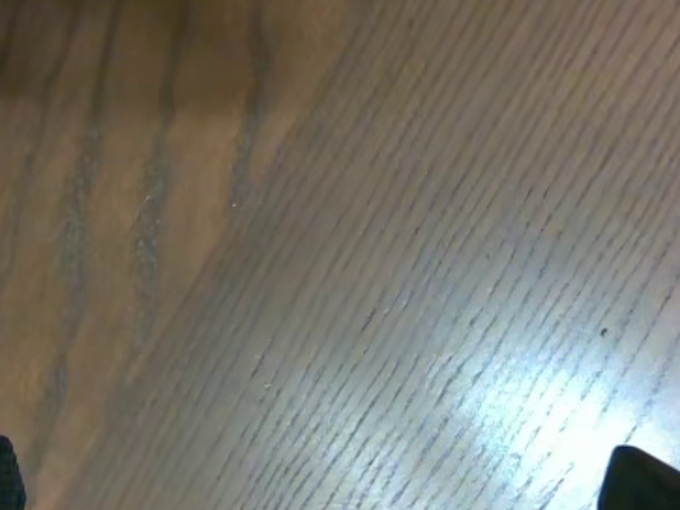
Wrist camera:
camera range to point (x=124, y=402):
19 centimetres
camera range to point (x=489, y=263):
19 centimetres
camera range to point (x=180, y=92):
17 centimetres
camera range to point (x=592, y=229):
19 centimetres
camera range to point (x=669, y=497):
8 centimetres
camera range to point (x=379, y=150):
18 centimetres
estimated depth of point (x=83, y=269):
18 centimetres
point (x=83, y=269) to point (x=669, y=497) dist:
16 centimetres
